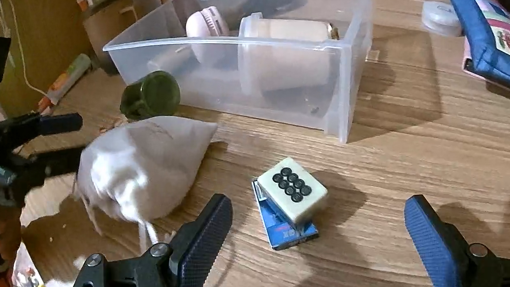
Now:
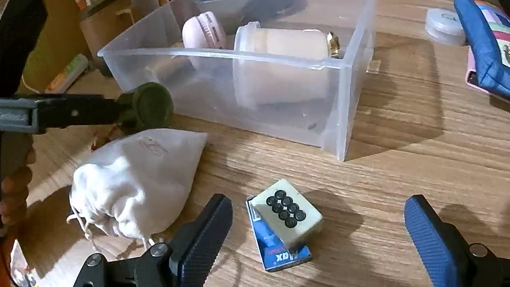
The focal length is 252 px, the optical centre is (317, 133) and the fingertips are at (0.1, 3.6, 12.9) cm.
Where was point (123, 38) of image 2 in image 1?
[126, 35]
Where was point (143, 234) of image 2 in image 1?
[145, 218]
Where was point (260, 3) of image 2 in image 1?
[260, 0]
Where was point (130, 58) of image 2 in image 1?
[135, 51]
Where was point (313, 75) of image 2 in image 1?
[315, 57]
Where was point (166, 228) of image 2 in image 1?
[169, 213]
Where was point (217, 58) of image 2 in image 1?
[222, 44]
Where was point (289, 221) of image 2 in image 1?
[295, 195]
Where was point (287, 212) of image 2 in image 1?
[293, 188]
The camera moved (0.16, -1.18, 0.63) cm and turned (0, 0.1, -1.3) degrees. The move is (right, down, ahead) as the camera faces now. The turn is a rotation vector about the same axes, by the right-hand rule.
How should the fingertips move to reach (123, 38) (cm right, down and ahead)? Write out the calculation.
Match in image 1: (126, 35)
Lens distortion: too large to triangulate
Depth by eye ≈ 19.9 cm
Right of the camera ≈ -21.2 cm
Down from the camera ≈ -10.3 cm
From the fingertips = (right, down, depth) - fingertips = (-21.2, -10.3, 19.9) - (0.1, 3.6, 12.9) = (-21.3, -13.9, 7.0) cm
Between the fingers? no
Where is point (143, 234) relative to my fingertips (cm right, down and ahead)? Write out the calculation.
Match in image 1: (145, 218)
Lens distortion: too large to triangulate
Depth by eye ≈ 11.0 cm
Right of the camera ≈ -9.9 cm
Down from the camera ≈ 5.8 cm
From the fingertips = (right, down, depth) - fingertips = (-9.9, 5.8, 11.0) - (0.1, 3.6, 12.9) = (-10.0, 2.2, -1.9) cm
Between the fingers? no
